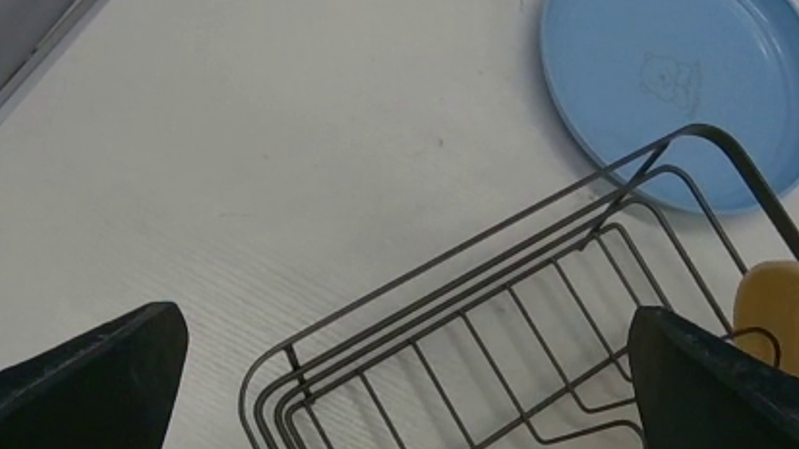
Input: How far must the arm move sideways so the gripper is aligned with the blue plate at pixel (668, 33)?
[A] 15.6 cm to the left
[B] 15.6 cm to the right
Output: B
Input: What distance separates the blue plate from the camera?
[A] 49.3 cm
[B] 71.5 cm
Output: A
